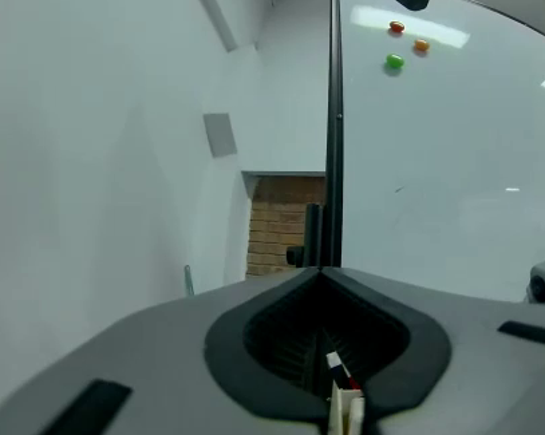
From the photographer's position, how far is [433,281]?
6.98 inches

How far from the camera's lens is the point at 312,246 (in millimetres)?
199

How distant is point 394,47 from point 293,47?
3.783ft

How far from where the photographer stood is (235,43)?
0.872 meters

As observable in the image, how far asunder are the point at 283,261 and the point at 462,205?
927 mm

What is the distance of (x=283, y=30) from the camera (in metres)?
1.047

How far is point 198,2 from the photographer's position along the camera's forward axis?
0.595 meters

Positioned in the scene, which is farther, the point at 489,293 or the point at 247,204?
the point at 247,204

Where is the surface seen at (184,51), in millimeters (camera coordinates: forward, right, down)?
(646, -402, -645)

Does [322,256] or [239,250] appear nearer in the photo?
[322,256]

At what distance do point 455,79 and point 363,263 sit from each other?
12.19 inches

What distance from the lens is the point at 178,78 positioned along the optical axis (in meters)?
0.667

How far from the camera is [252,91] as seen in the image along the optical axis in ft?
3.197

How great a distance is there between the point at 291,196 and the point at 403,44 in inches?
34.97

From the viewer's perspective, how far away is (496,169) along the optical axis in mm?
159

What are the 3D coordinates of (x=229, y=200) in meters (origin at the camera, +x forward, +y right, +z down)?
(0.939, -0.197, -0.076)

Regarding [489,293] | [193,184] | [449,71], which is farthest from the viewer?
[193,184]

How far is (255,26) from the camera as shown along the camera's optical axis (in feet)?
3.265

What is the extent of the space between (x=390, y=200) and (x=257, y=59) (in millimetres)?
1204

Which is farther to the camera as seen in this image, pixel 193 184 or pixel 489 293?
pixel 193 184

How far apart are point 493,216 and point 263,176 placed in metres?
1.004

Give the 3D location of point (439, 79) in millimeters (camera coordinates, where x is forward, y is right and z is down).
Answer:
(184, 241, -196)

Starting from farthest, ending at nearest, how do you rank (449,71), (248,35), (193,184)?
(248,35)
(193,184)
(449,71)
